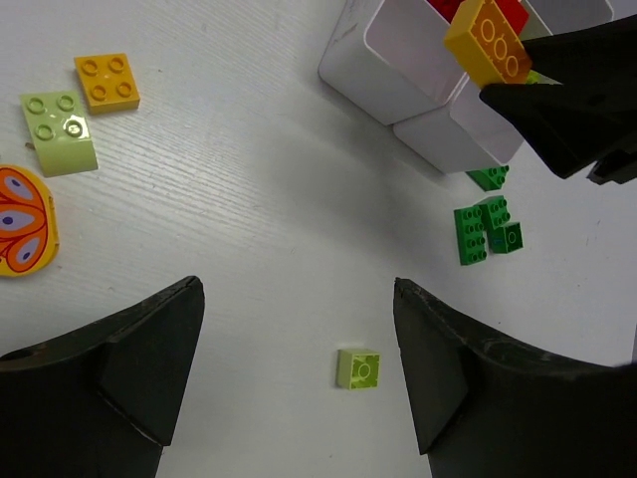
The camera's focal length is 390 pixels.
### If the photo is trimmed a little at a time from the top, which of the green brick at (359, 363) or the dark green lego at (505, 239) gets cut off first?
The dark green lego

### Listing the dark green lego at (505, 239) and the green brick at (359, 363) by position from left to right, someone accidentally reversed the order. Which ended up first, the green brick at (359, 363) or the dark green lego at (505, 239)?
The dark green lego

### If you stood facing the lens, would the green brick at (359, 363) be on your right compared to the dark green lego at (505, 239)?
Yes

